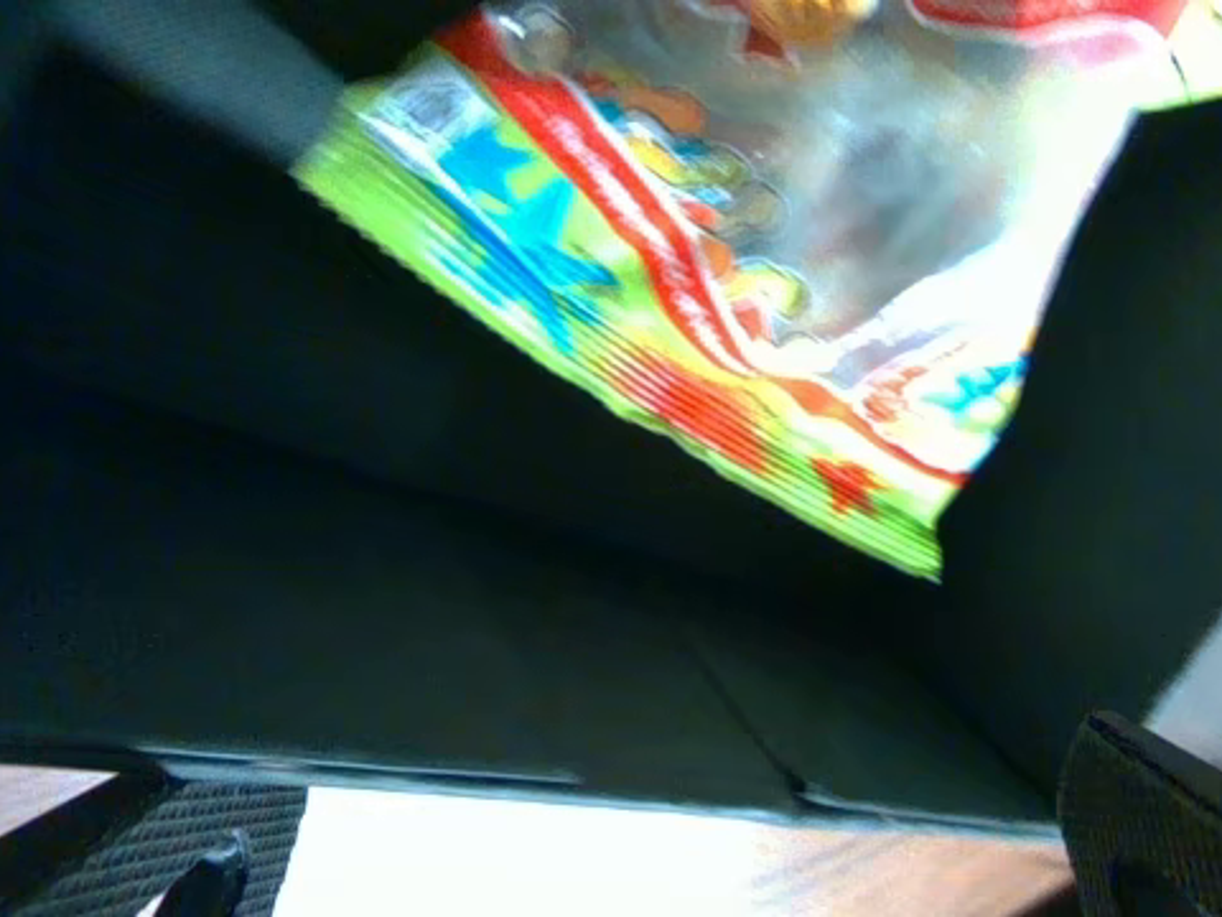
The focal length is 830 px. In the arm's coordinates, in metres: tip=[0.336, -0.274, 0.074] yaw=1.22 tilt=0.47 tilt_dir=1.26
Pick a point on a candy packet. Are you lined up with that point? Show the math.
Candy packet: at (739, 194)
Spot straight below the gripper: (479, 470)
Gap right in the image: about 0.040 m
Gap up in the image: about 0.054 m
Image right, in the arm's axes = (cos(yaw), sin(yaw)) = (cos(1.22), sin(1.22)) = (0.344, 0.939)
Image up, in the arm's axes = (-sin(yaw), cos(yaw)) = (-0.939, 0.344)
Move = gap right * image right + gap up * image up = 0.040 * (0.344, 0.939) + 0.054 * (-0.939, 0.344) = (-0.037, 0.056) m
New position = tip + move = (0.336, -0.274) + (-0.037, 0.056) = (0.299, -0.218) m
Distance to move = sqrt((-0.037)^2 + 0.056^2) = 0.067 m
Lined up (within 0.02 m)? 0.067 >= 0.02, so no
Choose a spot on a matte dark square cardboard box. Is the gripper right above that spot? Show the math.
Matte dark square cardboard box: at (220, 398)
Spot straight below the gripper: (479, 470)
Gap right in the image: about -0.041 m
Gap up in the image: about 0.022 m
Image right, in the arm's axes = (cos(yaw), sin(yaw)) = (cos(1.22), sin(1.22)) = (0.344, 0.939)
Image up, in the arm's axes = (-sin(yaw), cos(yaw)) = (-0.939, 0.344)
Move = gap right * image right + gap up * image up = -0.041 * (0.344, 0.939) + 0.022 * (-0.939, 0.344) = (-0.035, -0.031) m
New position = tip + move = (0.336, -0.274) + (-0.035, -0.031) = (0.301, -0.305) m
Distance to move = sqrt((-0.035)^2 + (-0.031)^2) = 0.047 m
Lined up (within 0.02 m)? 0.047 >= 0.02, so no
